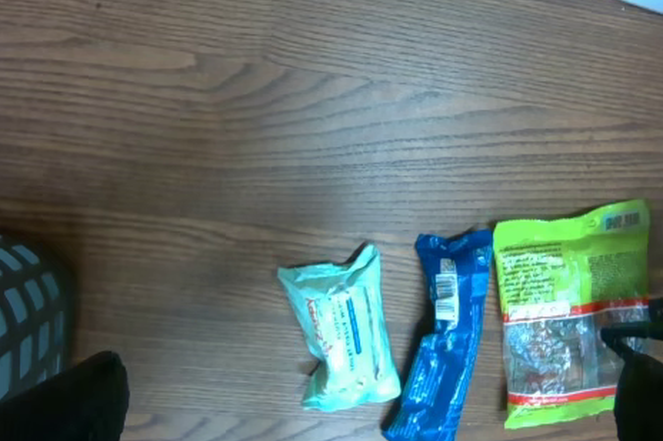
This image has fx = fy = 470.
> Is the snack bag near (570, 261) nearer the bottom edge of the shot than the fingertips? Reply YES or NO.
NO.
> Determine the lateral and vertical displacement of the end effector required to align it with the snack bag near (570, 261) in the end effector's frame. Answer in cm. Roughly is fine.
Right: 18 cm; down: 14 cm.
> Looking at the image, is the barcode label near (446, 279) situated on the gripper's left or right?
Right.
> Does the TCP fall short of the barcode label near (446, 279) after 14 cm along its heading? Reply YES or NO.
YES.
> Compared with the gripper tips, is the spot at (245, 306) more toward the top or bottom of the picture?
Top.
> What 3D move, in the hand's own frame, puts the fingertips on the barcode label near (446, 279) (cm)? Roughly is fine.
Right: 6 cm; down: 13 cm; forward: 23 cm.
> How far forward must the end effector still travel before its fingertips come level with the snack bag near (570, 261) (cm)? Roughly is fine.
27 cm.
